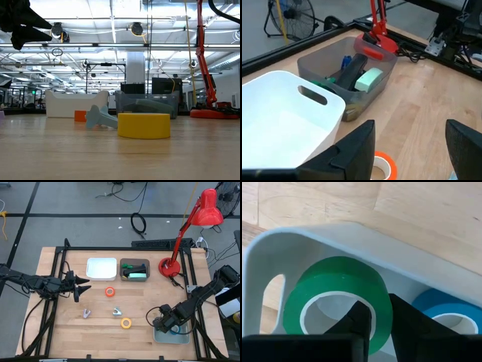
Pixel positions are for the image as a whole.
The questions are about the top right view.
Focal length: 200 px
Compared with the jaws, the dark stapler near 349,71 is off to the left.
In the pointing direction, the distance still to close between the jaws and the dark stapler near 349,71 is 32.1cm.
